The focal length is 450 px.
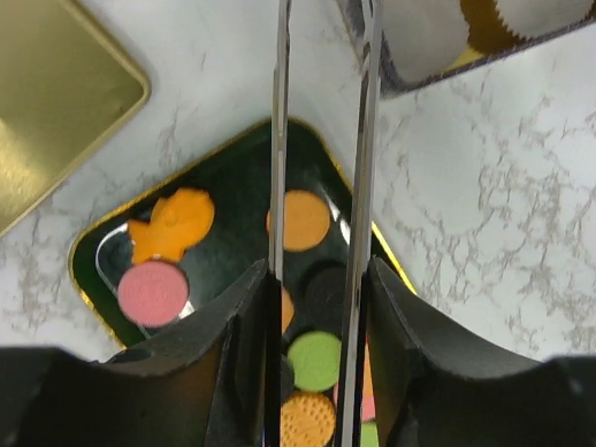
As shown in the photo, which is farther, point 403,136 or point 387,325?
point 403,136

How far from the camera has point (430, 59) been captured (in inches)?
11.29

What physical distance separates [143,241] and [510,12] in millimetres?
286

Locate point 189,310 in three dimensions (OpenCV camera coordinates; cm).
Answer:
(-7.4, 6.0, 31.4)

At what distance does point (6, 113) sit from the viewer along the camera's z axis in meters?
0.29

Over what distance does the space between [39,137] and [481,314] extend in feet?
1.11

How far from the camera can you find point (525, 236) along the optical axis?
1.138 ft

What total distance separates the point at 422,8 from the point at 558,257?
0.22 m

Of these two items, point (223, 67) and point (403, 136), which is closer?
point (223, 67)

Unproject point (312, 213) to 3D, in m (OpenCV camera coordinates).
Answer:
(0.010, -0.007, 0.310)

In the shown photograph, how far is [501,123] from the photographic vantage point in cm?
33.3

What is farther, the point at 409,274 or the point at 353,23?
the point at 409,274

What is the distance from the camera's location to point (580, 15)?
0.29 meters

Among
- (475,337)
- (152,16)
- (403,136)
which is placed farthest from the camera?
(403,136)

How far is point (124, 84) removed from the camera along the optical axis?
0.29m

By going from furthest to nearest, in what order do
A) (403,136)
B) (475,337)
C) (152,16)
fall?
1. (403,136)
2. (152,16)
3. (475,337)

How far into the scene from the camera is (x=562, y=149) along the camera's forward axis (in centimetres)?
34.2

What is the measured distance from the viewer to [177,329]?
0.09m

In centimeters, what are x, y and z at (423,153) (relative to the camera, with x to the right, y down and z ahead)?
(9.3, -5.2, 32.8)

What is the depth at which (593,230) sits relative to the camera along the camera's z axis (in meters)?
0.35

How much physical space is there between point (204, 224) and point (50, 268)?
4.23 inches

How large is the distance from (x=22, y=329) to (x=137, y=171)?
129mm

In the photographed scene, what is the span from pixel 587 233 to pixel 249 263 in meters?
0.27
